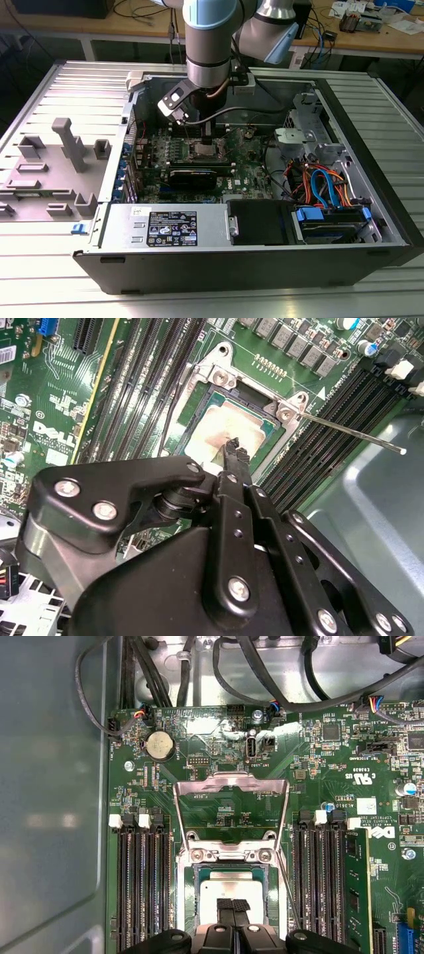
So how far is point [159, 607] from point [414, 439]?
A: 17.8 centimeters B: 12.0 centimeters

A: 17.8 centimeters

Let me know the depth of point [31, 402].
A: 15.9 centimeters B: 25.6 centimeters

A: 15.9 centimeters

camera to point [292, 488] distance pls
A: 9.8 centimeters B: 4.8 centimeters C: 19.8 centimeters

C: 19.8 centimeters

